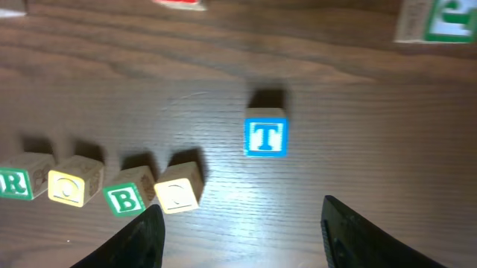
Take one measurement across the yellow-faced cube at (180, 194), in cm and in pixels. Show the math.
True span ≈ 4.0 cm
Edges: (173, 165), (185, 211)
Span in pixels = √((185 − 173)² + (211 − 165)²) = 48 px
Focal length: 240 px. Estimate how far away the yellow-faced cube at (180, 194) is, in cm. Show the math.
Distance from the camera = focal length × true span ÷ span in pixels = 240 × 4.0 ÷ 48 = 20.0 cm
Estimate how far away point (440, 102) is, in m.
0.186
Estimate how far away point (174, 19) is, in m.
0.179
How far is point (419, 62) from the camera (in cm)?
17.8
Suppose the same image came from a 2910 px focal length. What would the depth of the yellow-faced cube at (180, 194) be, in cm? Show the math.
Distance from the camera = focal length × true span ÷ span in pixels = 2910 × 4.0 ÷ 48 = 242.5 cm
